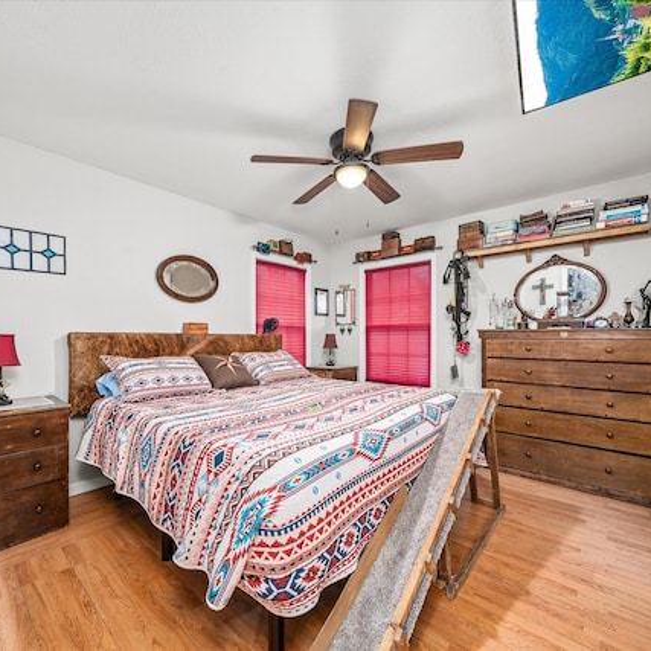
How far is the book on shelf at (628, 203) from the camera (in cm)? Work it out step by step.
Opposite edges: (602, 206), (649, 199)
Physical size: about 38.2 cm
Size in pixels = sqrt((649 - 602)^2 + (206 - 199)^2) = 48 px
Focal length: about 380 px
Depth = focal length * physical size / size in pixels = 380 * 38.2 / 48 = 302.4 cm
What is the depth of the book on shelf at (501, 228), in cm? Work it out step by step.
Opposite edges: (485, 228), (517, 225)
Physical size: about 32.8 cm
Size in pixels = sqrt((517 - 485)^2 + (228 - 225)^2) = 32 px
Depth = focal length * physical size / size in pixels = 380 * 32.8 / 32 = 389.5 cm
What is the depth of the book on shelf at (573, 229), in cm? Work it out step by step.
Opposite edges: (552, 229), (594, 225)
Physical size: about 36.8 cm
Size in pixels = sqrt((594 - 552)^2 + (229 - 225)^2) = 42 px
Depth = focal length * physical size / size in pixels = 380 * 36.8 / 42 = 333.0 cm
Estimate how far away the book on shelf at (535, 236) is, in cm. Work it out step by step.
Opposite edges: (517, 237), (550, 235)
Physical size: about 31.2 cm
Size in pixels = sqrt((550 - 517)^2 + (237 - 235)^2) = 33 px
Depth = focal length * physical size / size in pixels = 380 * 31.2 / 33 = 359.3 cm
